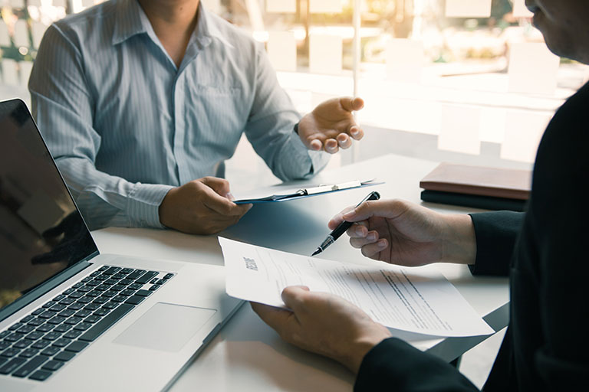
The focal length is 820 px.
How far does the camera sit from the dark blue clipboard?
~106.9 cm.
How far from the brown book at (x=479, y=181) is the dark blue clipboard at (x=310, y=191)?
~28.6 cm.
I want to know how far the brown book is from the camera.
~120.3 cm.
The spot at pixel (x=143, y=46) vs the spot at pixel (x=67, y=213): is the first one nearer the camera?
Nope.
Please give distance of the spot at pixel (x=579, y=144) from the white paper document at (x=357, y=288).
~30.0 cm.
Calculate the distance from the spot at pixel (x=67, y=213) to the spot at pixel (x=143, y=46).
~50.4 cm.
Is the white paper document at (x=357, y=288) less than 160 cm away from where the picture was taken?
Yep.
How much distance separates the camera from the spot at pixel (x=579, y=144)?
~68.8 cm.
